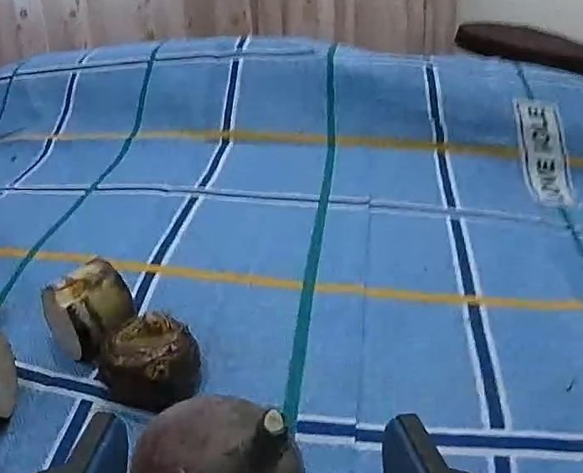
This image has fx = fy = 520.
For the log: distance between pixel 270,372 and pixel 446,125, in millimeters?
Around 240 millimeters.

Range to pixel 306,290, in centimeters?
Close to 23.6 centimeters.

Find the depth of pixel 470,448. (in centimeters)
Roughly 15.8 centimeters from the viewpoint.

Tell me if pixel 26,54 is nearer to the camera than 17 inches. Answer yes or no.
no

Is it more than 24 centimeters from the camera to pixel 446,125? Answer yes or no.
yes

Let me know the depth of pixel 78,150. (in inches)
I'd say 15.2 inches.

